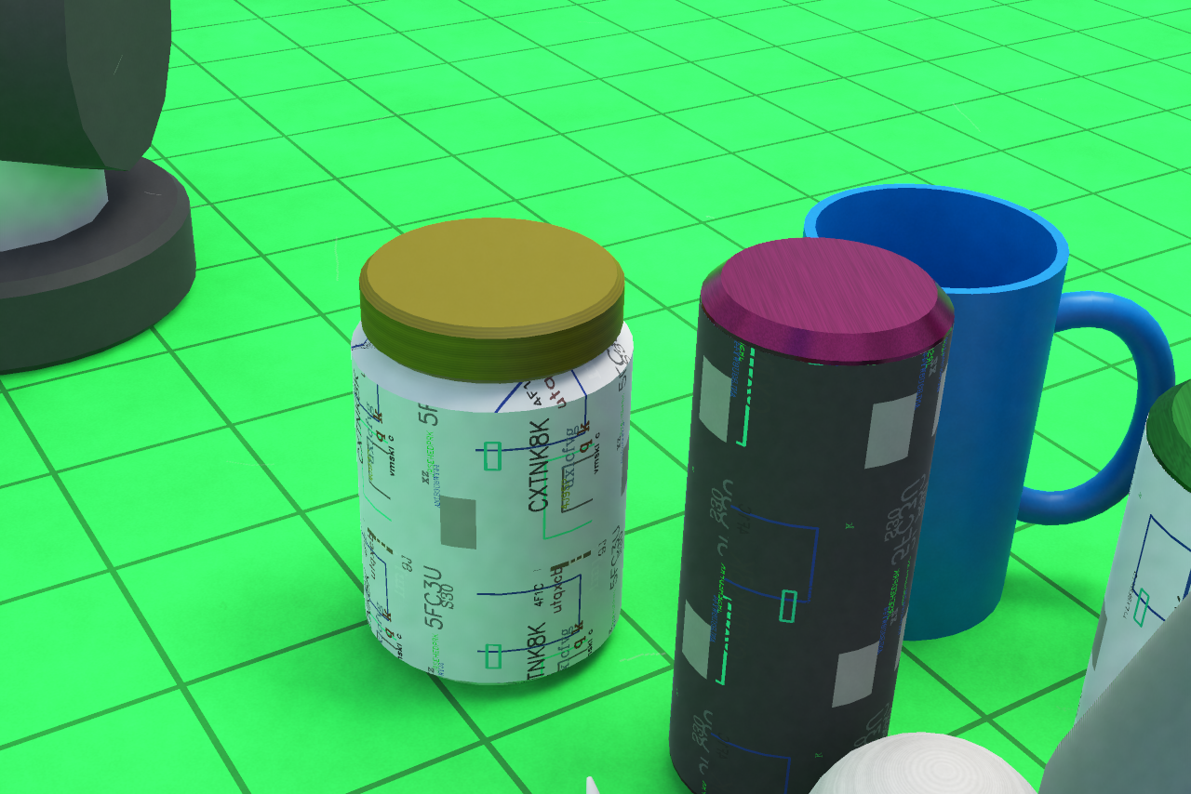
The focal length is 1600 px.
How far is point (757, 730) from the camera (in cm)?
36.4
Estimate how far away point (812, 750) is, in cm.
36.5
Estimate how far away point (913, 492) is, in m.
0.340
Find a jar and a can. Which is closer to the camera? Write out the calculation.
Jar: pixel (492, 446), depth ≈ 37.9 cm
Can: pixel (801, 508), depth ≈ 33.1 cm
Compare the depths: 33.1 < 37.9
Closer: can
